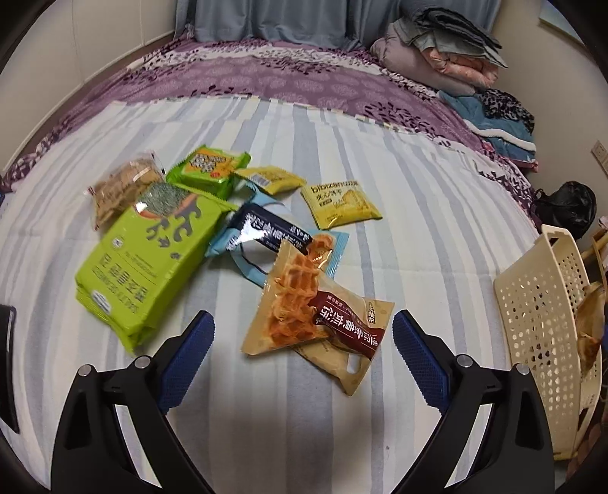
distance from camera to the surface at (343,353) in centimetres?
16.0 cm.
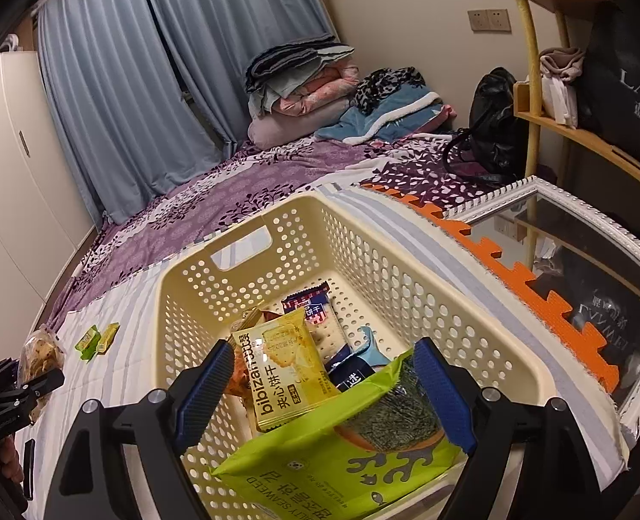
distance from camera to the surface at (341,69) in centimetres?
106.2 cm.
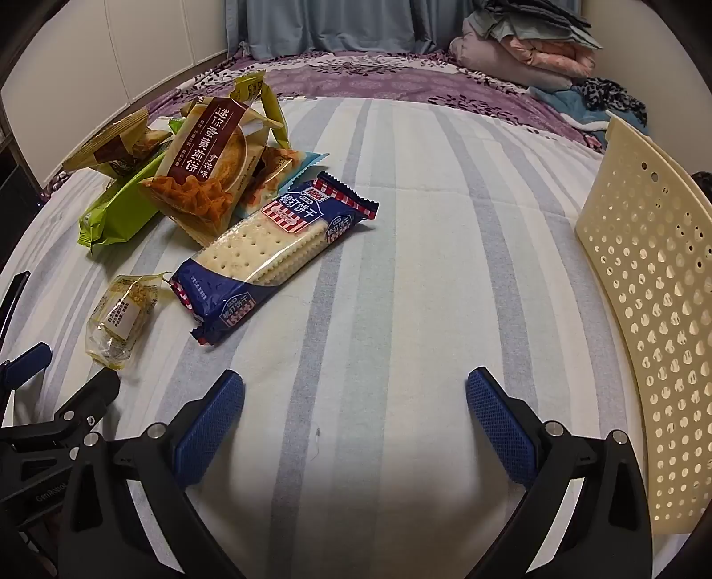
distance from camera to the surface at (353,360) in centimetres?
11.8 cm.
